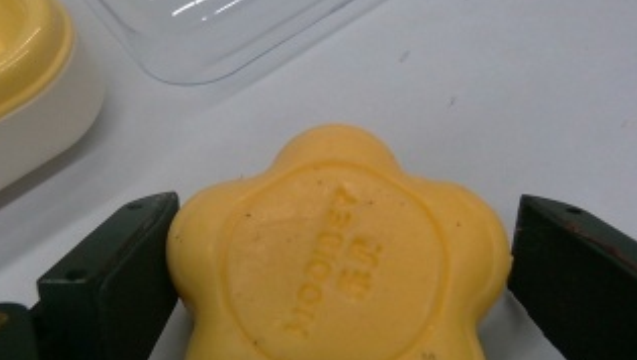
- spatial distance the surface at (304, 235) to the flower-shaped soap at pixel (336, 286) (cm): 1.0
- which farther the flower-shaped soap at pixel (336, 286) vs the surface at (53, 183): surface at (53, 183)
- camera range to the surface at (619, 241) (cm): 7.1
